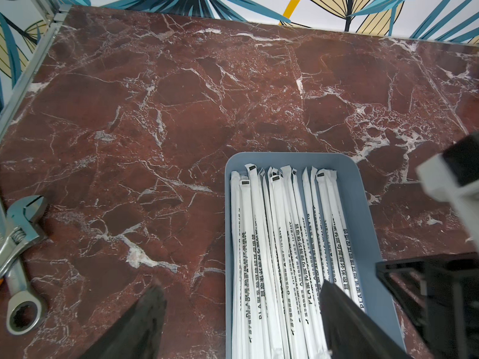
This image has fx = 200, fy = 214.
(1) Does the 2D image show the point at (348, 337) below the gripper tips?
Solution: Yep
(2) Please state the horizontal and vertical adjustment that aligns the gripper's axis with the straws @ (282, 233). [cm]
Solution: Right: 5.3 cm, down: 9.4 cm
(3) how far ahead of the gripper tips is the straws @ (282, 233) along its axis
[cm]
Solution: Approximately 14.6 cm
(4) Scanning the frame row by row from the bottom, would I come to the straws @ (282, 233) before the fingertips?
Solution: Nope
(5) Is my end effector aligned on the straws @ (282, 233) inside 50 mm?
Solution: Nope
